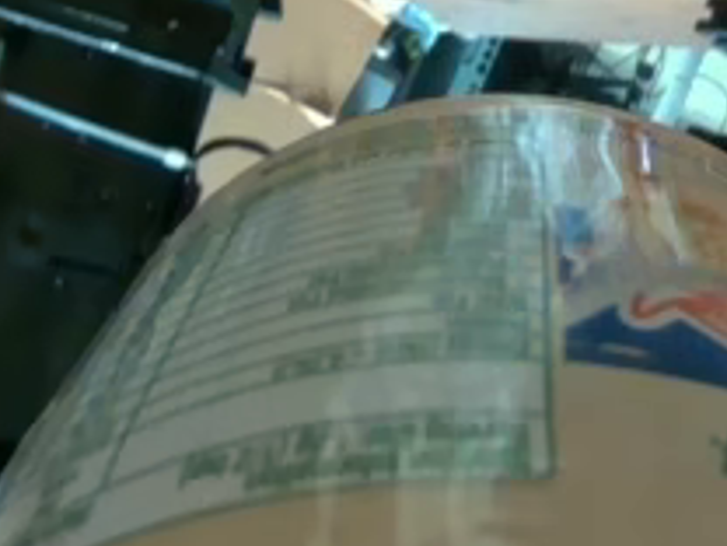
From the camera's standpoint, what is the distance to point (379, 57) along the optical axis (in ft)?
3.230

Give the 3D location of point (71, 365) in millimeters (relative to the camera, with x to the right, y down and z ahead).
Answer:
(-72, 23, 300)

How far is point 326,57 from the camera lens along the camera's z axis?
0.974m

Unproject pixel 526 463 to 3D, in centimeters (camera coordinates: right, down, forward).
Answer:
(0.9, 1.0, 6.0)

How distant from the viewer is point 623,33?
0.660m

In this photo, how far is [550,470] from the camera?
2.33 inches

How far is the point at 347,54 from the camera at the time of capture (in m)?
0.981

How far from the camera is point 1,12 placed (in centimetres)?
28.4

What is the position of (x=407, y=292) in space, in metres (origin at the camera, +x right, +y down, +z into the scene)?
(0.003, 0.001, 0.073)

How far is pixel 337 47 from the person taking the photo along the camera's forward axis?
97.5 centimetres

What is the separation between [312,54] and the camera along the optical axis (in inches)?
38.14

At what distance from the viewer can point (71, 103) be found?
29.3 cm
